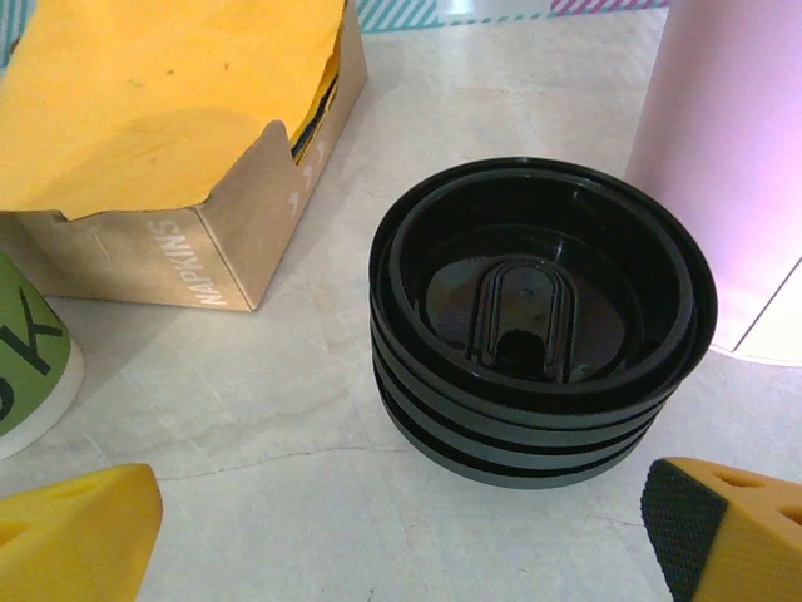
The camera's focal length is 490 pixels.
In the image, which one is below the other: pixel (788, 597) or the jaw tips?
pixel (788, 597)

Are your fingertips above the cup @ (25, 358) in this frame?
no

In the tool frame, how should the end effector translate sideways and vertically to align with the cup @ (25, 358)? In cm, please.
left 13.4 cm and down 2.2 cm

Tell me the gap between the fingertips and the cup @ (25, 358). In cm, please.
15.8 cm

